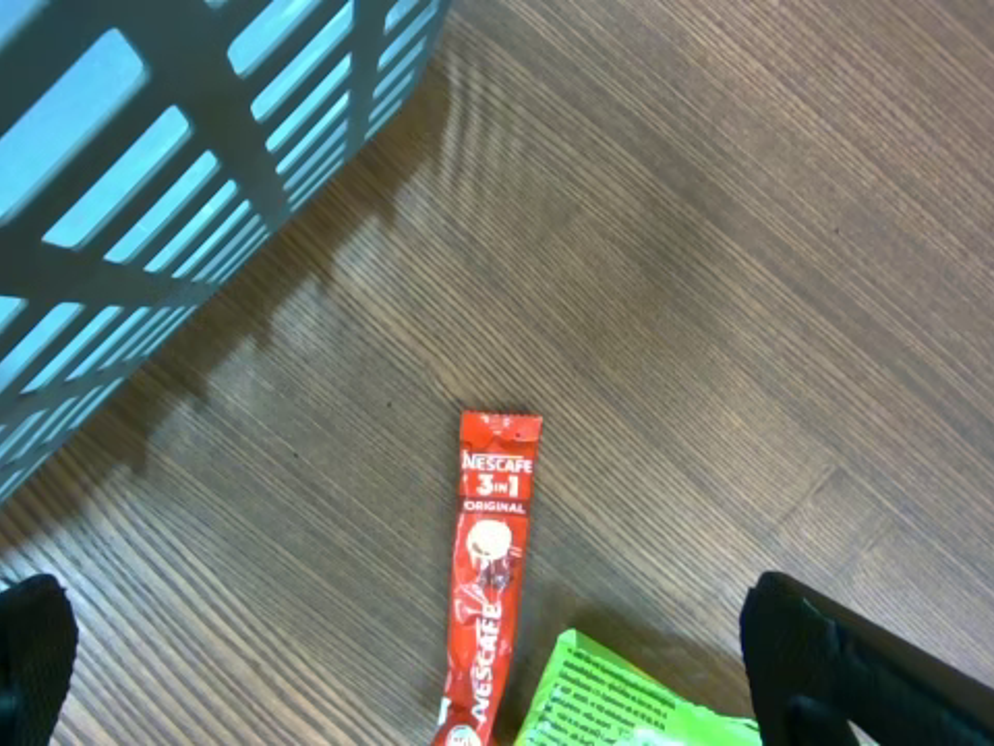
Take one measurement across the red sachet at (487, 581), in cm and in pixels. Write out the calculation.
Physical size ≈ 2.9 cm
Opposite edges: (452, 577), (519, 585)
Size in pixels = √((519 − 452)² + (585 − 577)²) = 67 px
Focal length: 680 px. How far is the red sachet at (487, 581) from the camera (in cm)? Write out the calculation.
Distance = focal length × physical size ÷ size in pixels = 680 × 2.9 ÷ 67 = 29.4 cm
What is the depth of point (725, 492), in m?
0.297
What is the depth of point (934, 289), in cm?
30.1
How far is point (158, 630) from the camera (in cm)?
28.7
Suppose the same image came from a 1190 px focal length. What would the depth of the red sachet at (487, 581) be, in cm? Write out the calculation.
Distance = focal length × physical size ÷ size in pixels = 1190 × 2.9 ÷ 67 = 51.5 cm
